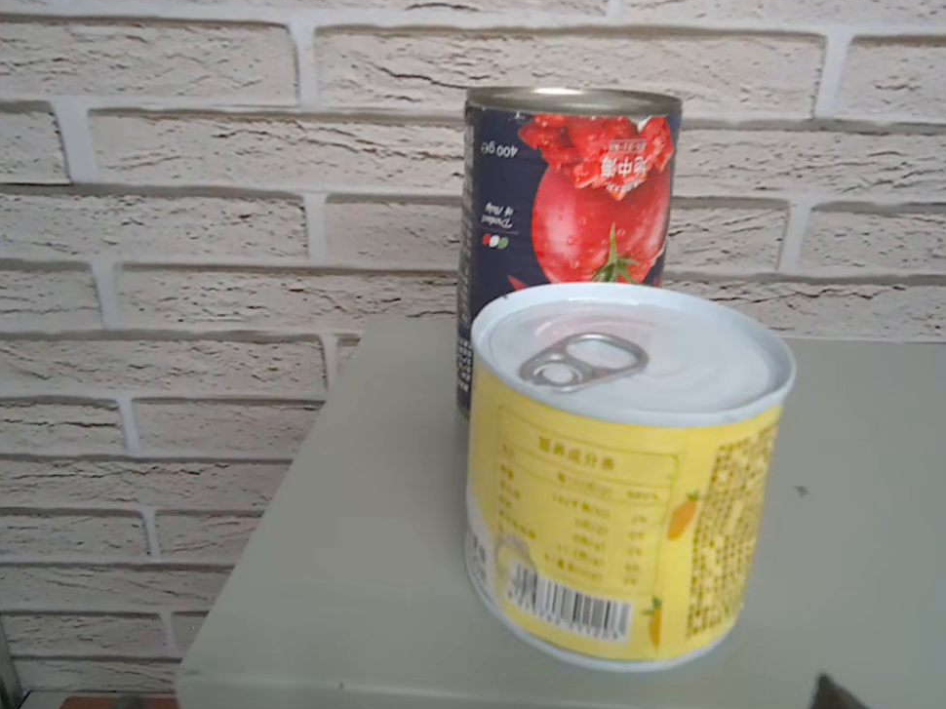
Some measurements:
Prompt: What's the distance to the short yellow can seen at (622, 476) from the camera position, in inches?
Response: around 5.2 inches

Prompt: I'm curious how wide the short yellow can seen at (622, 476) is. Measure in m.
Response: around 0.068 metres

